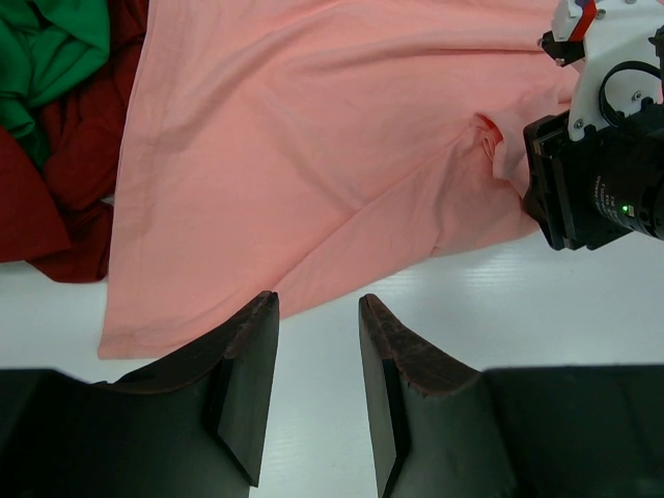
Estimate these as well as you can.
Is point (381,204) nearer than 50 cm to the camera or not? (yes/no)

yes

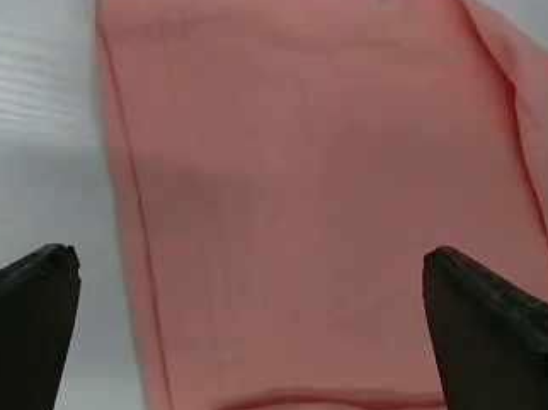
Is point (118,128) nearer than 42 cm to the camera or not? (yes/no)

yes

